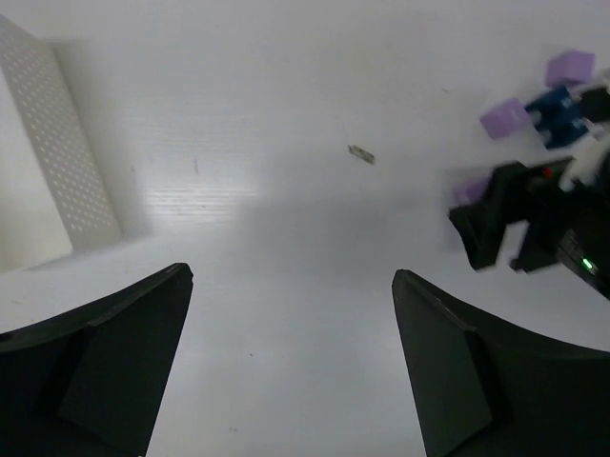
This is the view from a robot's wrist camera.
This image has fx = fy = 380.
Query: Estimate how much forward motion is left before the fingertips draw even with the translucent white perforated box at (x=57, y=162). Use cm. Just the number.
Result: 15.7
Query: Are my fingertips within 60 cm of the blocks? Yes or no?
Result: yes
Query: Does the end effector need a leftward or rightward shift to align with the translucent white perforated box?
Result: left
